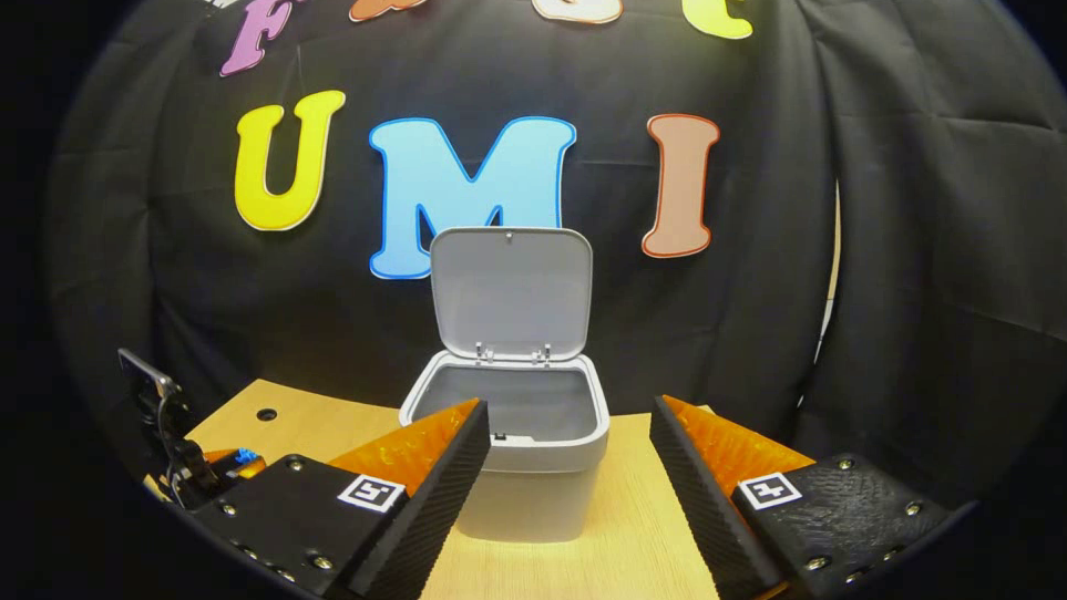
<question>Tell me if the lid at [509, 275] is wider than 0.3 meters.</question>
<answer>nope</answer>
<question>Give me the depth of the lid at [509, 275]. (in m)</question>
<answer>0.394</answer>
